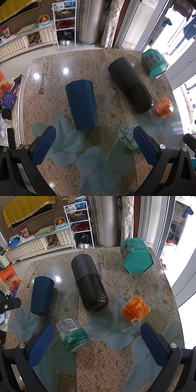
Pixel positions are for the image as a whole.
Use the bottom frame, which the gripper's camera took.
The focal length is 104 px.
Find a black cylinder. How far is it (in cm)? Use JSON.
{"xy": [89, 282], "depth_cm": 26.7}
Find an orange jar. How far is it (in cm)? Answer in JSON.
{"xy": [135, 309], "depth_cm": 22.4}
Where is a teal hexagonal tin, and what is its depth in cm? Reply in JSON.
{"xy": [136, 256], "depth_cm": 28.7}
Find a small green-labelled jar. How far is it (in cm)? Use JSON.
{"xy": [74, 335], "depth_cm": 20.9}
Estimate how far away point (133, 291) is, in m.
0.318
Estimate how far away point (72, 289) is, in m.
0.347
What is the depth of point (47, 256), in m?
1.734
